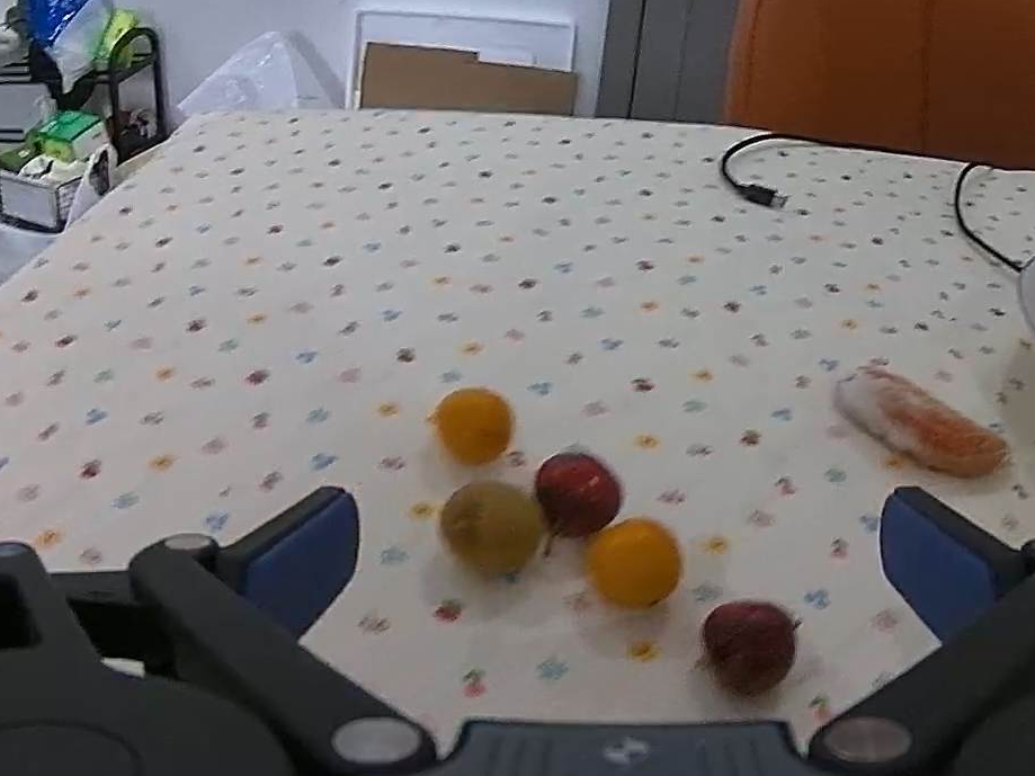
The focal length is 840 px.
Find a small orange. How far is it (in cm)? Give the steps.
Pixel: (635, 559)
Edge pixels: (587, 563), (681, 563)
Apparent span = 681 − 587 = 94 px
Actual span ≈ 2.5 cm
Distance = focal length × actual span ÷ apparent span = 840 × 2.5 ÷ 94 = 22.3 cm
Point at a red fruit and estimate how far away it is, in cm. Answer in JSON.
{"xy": [748, 640], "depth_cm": 19.2}
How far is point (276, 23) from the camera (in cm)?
162.3
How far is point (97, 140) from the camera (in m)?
1.38
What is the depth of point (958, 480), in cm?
27.8
